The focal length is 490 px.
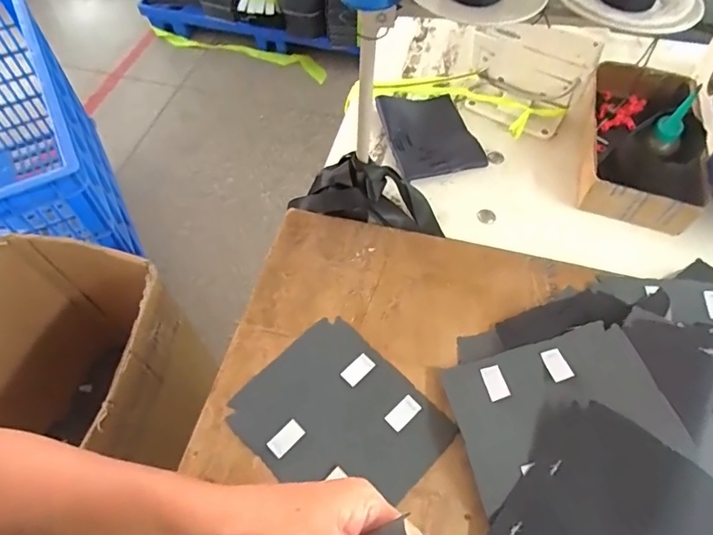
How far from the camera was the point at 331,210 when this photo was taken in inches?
26.34

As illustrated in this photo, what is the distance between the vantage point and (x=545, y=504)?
17.71 inches

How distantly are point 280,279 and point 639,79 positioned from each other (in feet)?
2.140

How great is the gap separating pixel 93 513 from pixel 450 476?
34.1 centimetres

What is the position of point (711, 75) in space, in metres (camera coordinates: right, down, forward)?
(0.507, -0.275, 0.695)

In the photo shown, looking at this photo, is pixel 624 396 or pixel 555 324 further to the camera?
pixel 555 324

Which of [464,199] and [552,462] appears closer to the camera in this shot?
[552,462]

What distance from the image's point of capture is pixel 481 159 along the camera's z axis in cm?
71.9

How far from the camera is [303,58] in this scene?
2266mm

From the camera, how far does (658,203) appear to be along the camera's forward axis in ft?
2.036

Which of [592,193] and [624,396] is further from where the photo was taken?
[592,193]

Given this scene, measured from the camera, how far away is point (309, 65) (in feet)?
7.243

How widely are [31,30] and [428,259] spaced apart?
6.556ft

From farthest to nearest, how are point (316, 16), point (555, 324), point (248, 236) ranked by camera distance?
point (316, 16), point (248, 236), point (555, 324)

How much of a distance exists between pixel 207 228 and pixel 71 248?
0.878 metres

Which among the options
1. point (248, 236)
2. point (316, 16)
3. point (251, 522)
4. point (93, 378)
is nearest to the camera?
point (251, 522)

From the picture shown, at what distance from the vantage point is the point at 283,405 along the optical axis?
0.525 meters

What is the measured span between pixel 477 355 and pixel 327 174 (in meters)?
0.314

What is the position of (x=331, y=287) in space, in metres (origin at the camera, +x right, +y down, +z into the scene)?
(-0.031, 0.025, 0.609)

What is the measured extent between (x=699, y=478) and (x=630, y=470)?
0.196 feet

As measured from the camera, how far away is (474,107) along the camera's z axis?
792 mm

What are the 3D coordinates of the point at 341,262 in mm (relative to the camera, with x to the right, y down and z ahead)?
(-19, -6, 627)

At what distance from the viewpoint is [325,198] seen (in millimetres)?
666
